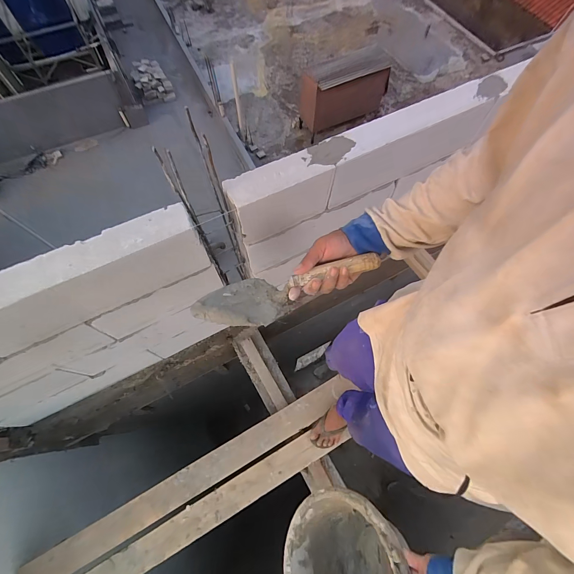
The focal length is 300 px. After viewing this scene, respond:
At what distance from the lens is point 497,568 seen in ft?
1.141

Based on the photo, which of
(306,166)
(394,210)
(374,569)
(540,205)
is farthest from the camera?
(306,166)

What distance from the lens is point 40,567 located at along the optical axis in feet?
3.464

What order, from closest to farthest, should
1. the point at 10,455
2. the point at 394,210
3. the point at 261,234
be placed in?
1. the point at 394,210
2. the point at 261,234
3. the point at 10,455

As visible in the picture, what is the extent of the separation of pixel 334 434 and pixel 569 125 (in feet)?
3.976

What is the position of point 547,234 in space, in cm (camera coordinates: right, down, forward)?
(16.2, -3.3, 18.8)

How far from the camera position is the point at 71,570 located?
3.508ft

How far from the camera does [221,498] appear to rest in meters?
1.147

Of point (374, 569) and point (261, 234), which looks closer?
point (374, 569)

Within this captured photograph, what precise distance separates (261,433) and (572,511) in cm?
116.7

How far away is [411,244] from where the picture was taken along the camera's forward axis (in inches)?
18.36

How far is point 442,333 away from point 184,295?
857 millimetres

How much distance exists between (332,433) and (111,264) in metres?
0.991

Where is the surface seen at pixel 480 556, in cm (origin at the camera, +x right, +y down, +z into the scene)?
(23.6, 32.9, 36.7)

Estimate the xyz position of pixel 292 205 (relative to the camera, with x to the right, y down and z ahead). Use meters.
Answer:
(0.015, -0.236, 0.870)

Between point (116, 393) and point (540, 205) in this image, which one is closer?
point (540, 205)

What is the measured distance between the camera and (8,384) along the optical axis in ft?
2.994

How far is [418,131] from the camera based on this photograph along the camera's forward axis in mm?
881

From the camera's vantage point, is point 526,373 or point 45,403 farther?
point 45,403

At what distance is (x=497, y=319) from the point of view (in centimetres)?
23.1

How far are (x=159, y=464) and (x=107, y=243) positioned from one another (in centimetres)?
162.1

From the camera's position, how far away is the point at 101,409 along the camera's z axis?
1319 mm

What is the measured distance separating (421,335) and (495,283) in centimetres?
10.7
